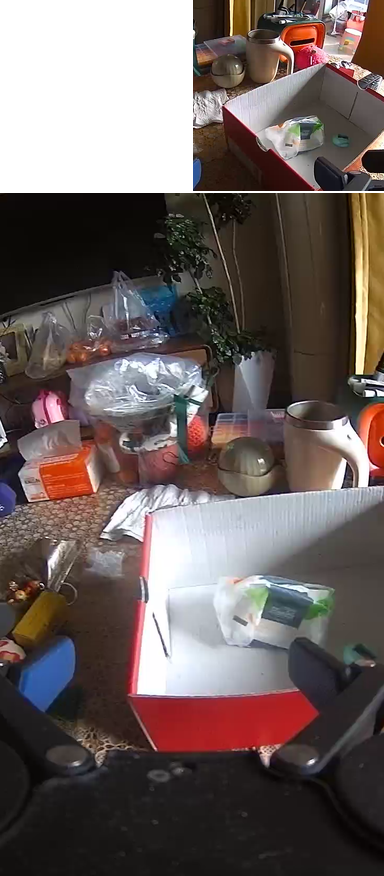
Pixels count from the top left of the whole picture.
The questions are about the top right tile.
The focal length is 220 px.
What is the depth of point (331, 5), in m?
2.50
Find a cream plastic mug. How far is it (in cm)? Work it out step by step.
Location: (264, 58)
Opposite edges: (246, 58), (293, 52)
Size in pixels = √((293 − 246)² + (58 − 52)²) = 47 px
Physical size ≈ 12.6 cm
Distance from the camera = focal length × physical size / size in pixels = 220 × 12.6 / 47 = 59.0 cm
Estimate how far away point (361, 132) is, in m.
0.47
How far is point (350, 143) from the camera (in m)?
0.44
